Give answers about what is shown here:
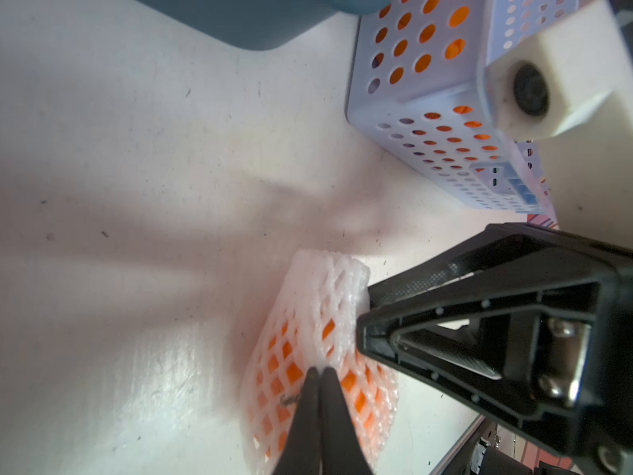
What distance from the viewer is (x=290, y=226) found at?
0.457ft

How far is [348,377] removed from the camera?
0.107 meters

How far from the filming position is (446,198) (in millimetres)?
268

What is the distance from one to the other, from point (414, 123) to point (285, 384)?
0.138m

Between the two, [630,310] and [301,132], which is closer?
[630,310]

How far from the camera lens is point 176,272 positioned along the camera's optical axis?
106 millimetres

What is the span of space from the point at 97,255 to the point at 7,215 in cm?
2.3

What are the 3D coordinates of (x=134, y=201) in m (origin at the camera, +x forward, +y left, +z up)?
(0.093, 0.064, 0.012)

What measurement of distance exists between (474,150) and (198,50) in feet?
0.502

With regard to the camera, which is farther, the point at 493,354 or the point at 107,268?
the point at 493,354

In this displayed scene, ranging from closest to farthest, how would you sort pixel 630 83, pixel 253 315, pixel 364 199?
pixel 630 83, pixel 253 315, pixel 364 199

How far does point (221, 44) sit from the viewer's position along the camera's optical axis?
0.356 feet

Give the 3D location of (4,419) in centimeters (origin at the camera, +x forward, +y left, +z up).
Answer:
(7.9, 9.1, -5.0)

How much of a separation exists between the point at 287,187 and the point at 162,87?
64mm

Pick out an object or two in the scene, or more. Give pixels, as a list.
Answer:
- foam net (323, 287)

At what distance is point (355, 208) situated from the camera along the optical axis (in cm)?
17.5

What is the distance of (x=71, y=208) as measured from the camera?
8.3 centimetres

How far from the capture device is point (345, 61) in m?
0.162
